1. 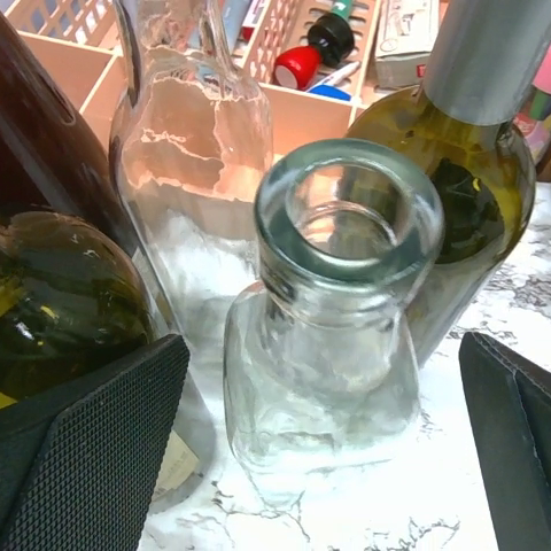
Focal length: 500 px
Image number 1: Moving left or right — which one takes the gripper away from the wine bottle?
left

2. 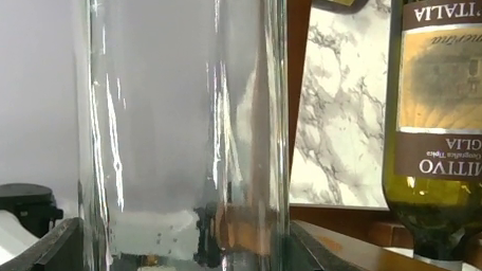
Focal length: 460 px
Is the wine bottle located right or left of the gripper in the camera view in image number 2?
right

